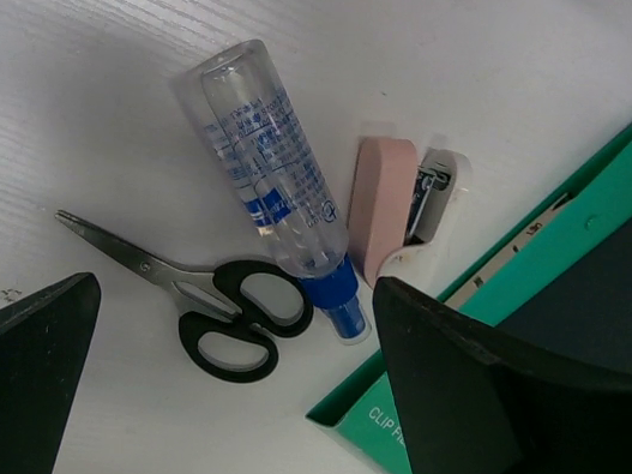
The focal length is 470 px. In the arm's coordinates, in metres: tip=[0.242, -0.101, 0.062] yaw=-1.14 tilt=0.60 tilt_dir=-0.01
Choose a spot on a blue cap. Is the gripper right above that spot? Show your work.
Blue cap: at (331, 292)
Where the gripper would land: (206, 233)
Offset right in the picture ~ 0.047 m
Offset up in the picture ~ -0.022 m
Picture right, in the arm's axes = (cos(yaw), sin(yaw)) = (cos(-1.14), sin(-1.14)) = (0.418, -0.909)
Picture up, in the arm's axes = (-sin(yaw), cos(yaw)) = (0.909, 0.418)
Move = offset right * picture right + offset up * picture up = 0.047 * (0.418, -0.909) + (-0.022) * (0.909, 0.418) = (0.000, -0.052) m
New position = tip + move = (0.242, -0.101) + (0.000, -0.052) = (0.242, -0.153) m
Length of the move = sqrt(0.000**2 + (-0.052)**2) = 0.052 m
Lined up (within 0.02 m)? 0.052 >= 0.02, so no
